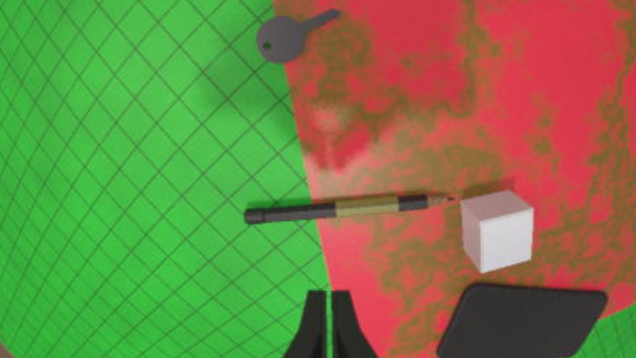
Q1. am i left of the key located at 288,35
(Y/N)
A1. N.

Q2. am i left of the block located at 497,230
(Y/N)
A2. Y.

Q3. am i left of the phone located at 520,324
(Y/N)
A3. Y.

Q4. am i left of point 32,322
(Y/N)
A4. N.

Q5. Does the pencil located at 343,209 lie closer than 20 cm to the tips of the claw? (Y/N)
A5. Y.

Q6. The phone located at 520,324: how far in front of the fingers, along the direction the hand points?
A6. About 9.0 cm.

